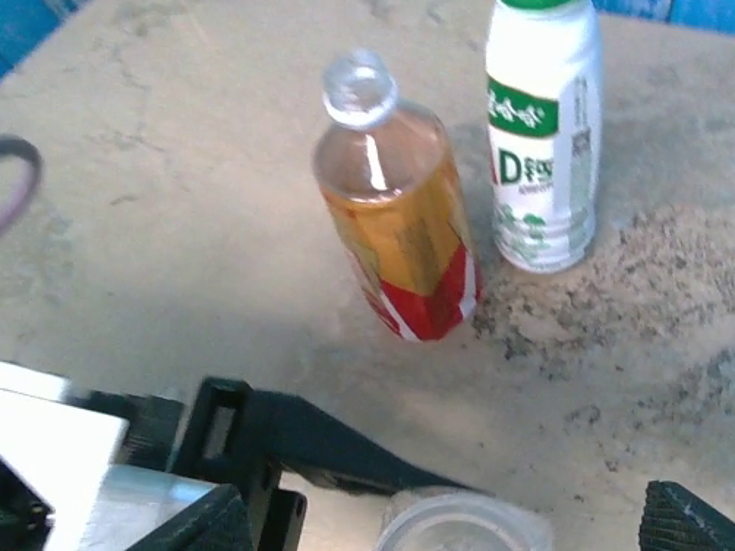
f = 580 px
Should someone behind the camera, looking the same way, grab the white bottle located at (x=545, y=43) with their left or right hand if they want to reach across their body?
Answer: left
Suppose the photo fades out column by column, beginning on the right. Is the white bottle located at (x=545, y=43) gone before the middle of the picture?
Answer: yes
